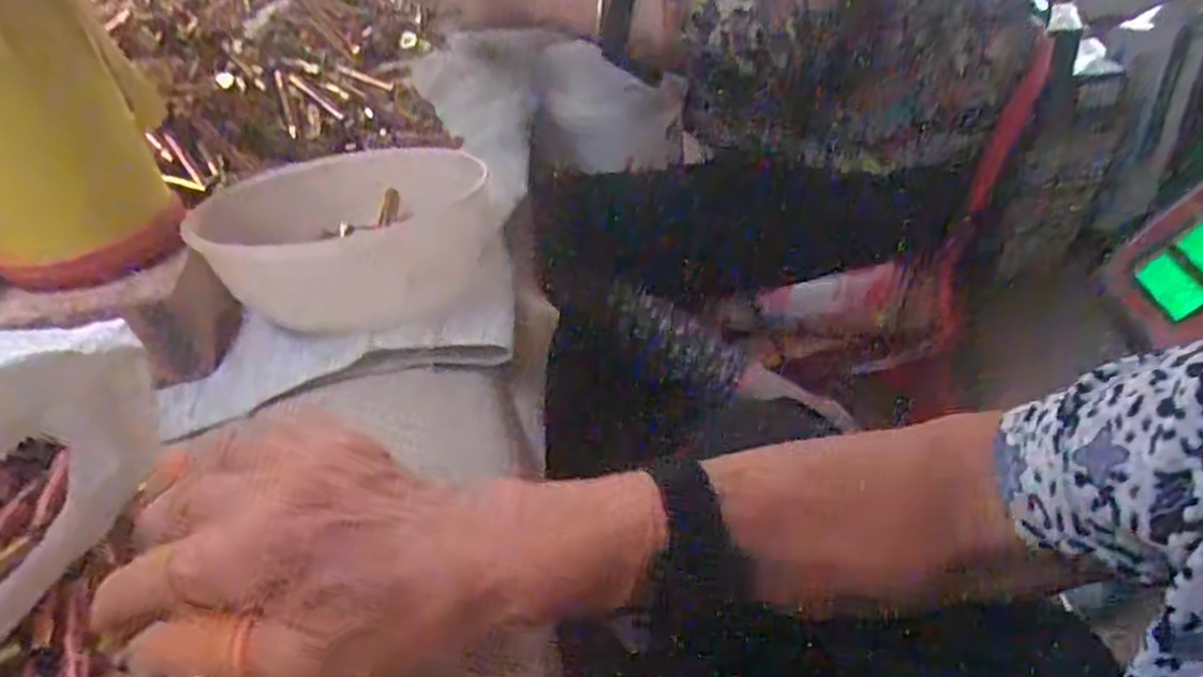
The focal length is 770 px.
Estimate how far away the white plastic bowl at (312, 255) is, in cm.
44.9
